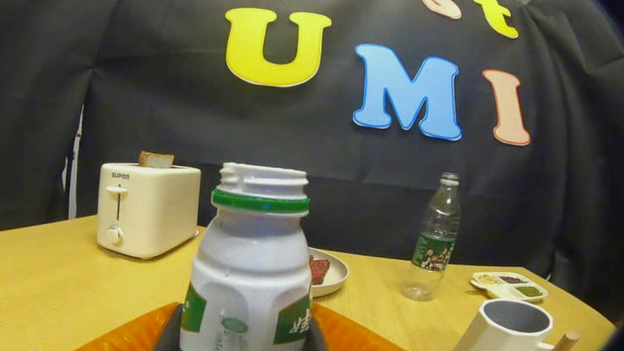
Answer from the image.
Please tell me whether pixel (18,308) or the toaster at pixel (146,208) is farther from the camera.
toaster at pixel (146,208)
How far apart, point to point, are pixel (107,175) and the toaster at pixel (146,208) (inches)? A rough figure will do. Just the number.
3
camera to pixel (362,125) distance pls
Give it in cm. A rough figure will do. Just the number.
73
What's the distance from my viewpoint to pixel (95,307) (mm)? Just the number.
209
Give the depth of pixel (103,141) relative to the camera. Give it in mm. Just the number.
727
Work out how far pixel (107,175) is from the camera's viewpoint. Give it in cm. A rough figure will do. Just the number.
35
